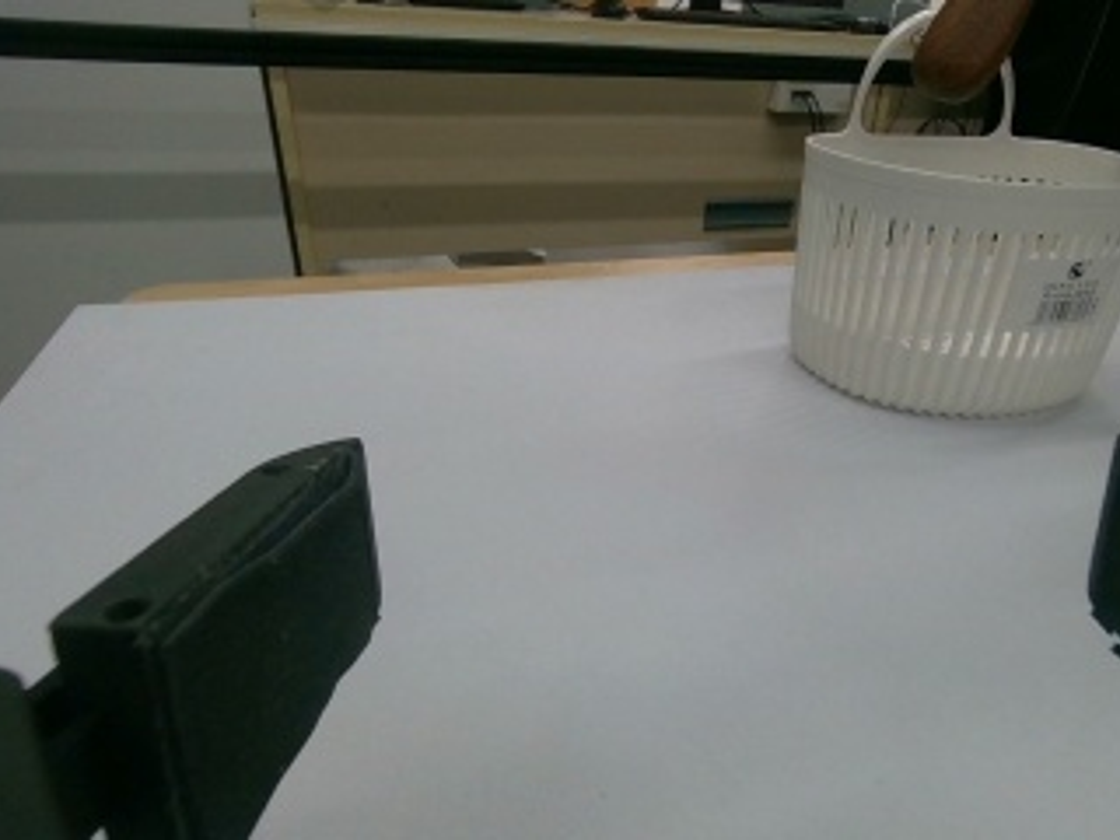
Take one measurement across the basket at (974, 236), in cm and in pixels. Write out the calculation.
True size ≈ 15.4 cm
Edge pixels: (806, 150), (1105, 345)
Size in pixels = √((1105 - 806)² + (345 - 150)²) = 357 px
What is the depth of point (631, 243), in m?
1.594
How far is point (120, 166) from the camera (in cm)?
117.2
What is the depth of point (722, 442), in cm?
30.1
